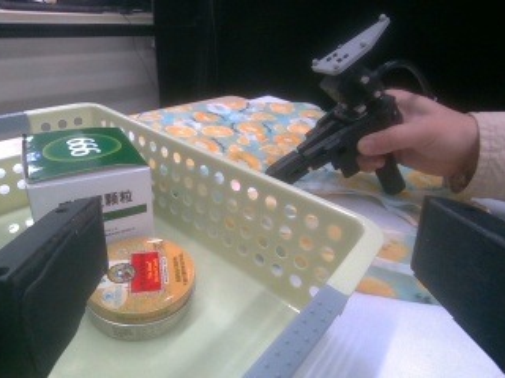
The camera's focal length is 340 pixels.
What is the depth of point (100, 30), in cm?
119.5
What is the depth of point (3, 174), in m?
0.292
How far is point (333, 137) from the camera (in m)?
0.329
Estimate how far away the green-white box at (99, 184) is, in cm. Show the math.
Actual size ≈ 7.5 cm
Endpoints: (27, 191), (150, 180)
Size in the image = √((150 − 27)² + (191 − 180)²) = 123 px
Distance = focal length × actual size ÷ size in the image = 340 × 7.5 ÷ 123 = 20.7 cm
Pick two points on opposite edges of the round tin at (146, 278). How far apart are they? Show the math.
Actual size ≈ 7.2 cm
Endpoints: (126, 339), (160, 238)
Size in the image = √((160 − 126)² + (339 − 238)²) = 107 px
